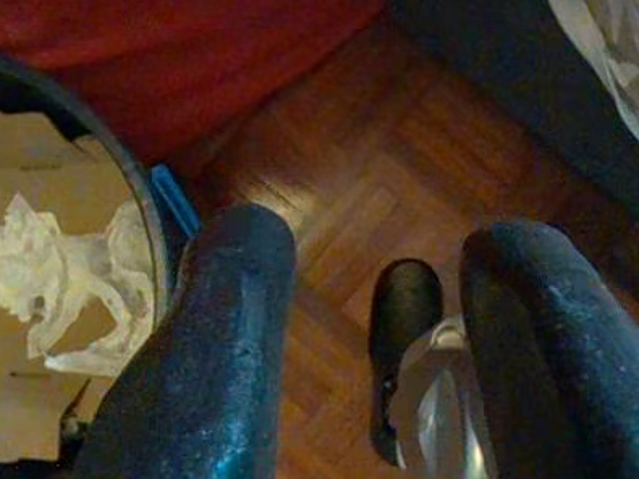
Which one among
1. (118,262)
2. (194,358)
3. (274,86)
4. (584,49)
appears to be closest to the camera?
(194,358)

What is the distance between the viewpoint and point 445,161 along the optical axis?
2.140 ft

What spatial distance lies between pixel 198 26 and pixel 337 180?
233 millimetres

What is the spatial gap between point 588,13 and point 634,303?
0.348m

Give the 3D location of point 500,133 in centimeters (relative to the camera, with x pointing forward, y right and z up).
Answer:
(64.9, 18.2, 10.6)

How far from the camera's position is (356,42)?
2.147ft

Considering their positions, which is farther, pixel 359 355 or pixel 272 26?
pixel 359 355

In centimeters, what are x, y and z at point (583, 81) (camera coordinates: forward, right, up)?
(47.8, 19.7, 11.8)

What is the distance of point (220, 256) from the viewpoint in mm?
82

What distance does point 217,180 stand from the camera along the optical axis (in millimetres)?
663

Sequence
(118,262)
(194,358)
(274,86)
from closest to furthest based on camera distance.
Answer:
(194,358)
(118,262)
(274,86)

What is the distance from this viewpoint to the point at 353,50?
0.655 m

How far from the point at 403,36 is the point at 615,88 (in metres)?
0.271

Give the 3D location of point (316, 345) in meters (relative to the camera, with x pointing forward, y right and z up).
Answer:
(0.658, -0.004, -0.106)

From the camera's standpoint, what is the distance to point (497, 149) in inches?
25.57

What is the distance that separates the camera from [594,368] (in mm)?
65

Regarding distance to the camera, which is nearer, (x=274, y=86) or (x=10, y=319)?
(x=10, y=319)

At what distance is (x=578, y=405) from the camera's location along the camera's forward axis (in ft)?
0.207

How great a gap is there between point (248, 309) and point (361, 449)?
2.034ft

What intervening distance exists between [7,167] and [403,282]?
362 millimetres

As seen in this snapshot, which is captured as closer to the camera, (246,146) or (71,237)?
(71,237)

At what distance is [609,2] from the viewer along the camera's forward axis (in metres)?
0.381
